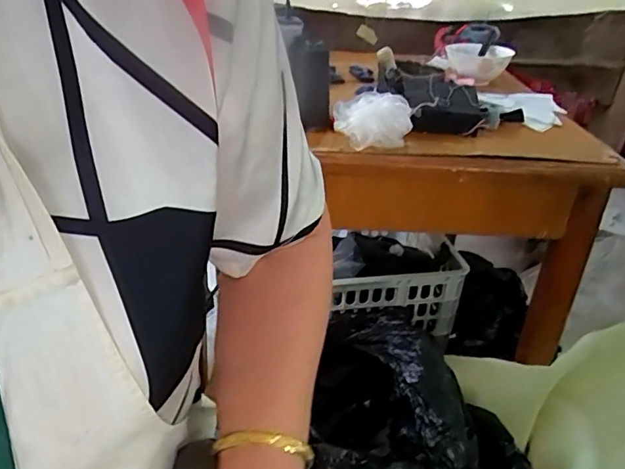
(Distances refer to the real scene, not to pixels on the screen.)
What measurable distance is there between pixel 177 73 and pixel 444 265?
2.934 feet

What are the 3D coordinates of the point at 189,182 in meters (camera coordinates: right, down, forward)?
(-0.052, -0.022, 0.219)

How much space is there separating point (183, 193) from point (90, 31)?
0.228 ft

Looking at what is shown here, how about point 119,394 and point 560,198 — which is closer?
point 119,394

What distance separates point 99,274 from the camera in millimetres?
195

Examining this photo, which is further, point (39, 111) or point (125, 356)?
point (125, 356)

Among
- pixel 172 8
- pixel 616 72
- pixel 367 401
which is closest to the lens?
pixel 172 8

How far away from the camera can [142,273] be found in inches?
8.18

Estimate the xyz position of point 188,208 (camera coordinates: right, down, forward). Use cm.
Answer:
(-5.3, -1.1, 22.2)

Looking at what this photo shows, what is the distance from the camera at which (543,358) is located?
32.40 inches

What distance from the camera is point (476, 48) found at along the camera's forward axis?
101.0cm

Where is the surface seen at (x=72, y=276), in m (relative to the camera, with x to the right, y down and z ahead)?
(-0.082, 0.015, 0.177)

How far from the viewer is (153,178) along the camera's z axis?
20.7 centimetres

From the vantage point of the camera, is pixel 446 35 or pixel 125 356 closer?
pixel 125 356

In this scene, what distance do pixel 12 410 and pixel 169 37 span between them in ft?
0.479

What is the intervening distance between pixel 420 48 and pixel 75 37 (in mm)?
1099

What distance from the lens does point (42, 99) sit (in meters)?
0.168

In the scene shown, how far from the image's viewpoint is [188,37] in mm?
201

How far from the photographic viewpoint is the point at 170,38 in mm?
199

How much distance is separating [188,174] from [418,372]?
541 mm

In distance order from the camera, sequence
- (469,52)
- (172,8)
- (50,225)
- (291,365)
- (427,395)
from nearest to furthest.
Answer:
(50,225)
(172,8)
(291,365)
(427,395)
(469,52)

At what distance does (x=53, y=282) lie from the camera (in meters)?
0.173

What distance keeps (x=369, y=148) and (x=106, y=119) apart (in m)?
0.517
